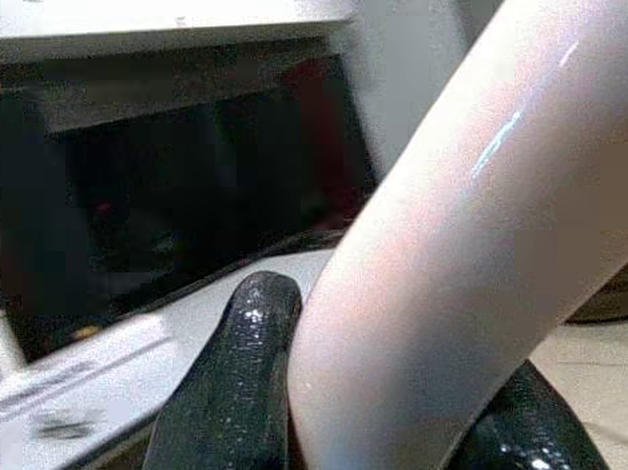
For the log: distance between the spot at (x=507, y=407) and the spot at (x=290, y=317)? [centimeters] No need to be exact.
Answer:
3 centimeters
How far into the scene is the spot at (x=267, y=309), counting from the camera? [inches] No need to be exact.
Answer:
3 inches
